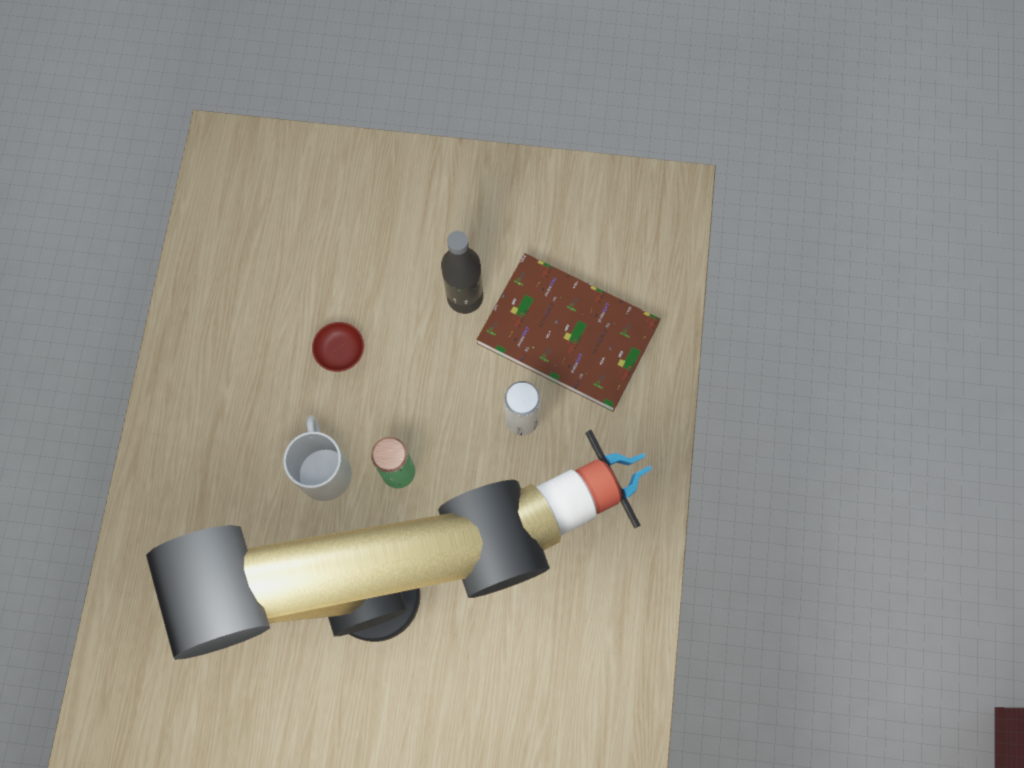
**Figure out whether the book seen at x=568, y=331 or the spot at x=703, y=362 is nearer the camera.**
The book seen at x=568, y=331 is closer.

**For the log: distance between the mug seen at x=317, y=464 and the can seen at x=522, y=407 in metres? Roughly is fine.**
It's about 0.3 m.

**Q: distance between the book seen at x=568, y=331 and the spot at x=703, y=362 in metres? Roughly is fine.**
approx 0.8 m

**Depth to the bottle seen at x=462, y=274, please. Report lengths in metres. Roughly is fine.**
Roughly 1.7 m from the viewpoint.

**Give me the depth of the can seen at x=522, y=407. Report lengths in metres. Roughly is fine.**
The can seen at x=522, y=407 sits about 1.6 m away.

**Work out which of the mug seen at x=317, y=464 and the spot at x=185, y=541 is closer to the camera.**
The spot at x=185, y=541 is closer.

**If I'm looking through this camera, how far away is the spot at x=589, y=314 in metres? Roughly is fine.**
Depth: 1.8 m.

